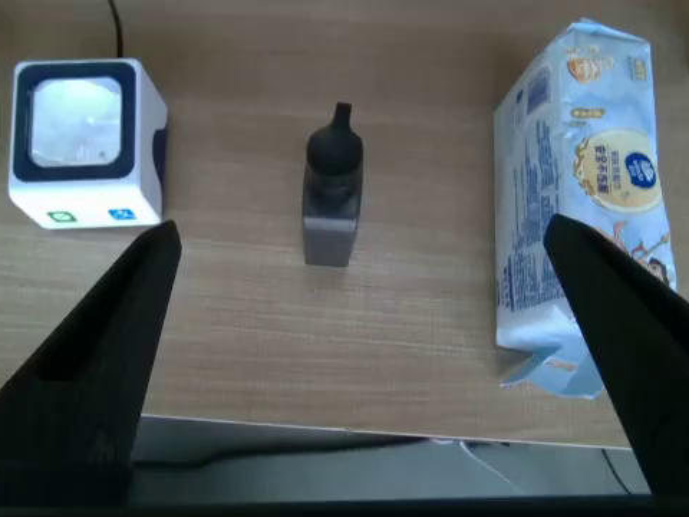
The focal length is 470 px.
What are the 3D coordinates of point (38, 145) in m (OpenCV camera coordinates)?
(-0.217, -0.080, 0.321)

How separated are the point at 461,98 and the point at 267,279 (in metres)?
0.240

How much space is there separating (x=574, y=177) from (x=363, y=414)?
0.218 m

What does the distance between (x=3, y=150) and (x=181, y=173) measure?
6.09 inches

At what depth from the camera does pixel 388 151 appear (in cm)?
40.8

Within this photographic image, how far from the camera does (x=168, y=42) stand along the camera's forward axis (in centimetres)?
42.2

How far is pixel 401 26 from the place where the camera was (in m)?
0.446

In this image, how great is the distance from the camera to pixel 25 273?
14.10 inches

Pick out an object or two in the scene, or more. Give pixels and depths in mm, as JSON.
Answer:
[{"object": "pale blue soft pack", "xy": [584, 203], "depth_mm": 289}, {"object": "black bottle", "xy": [333, 187], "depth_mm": 260}]

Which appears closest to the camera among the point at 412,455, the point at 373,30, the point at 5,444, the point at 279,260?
the point at 5,444

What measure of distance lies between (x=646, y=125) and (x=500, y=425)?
23.1 cm

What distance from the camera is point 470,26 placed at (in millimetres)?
452

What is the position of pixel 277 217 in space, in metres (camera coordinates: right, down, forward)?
(-0.055, -0.034, 0.385)

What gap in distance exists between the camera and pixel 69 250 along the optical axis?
36.5 centimetres

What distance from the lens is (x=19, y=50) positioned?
16.07 inches

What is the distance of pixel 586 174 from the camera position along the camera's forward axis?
29.5cm

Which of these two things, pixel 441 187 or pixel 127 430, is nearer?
pixel 127 430

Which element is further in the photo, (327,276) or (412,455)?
(412,455)
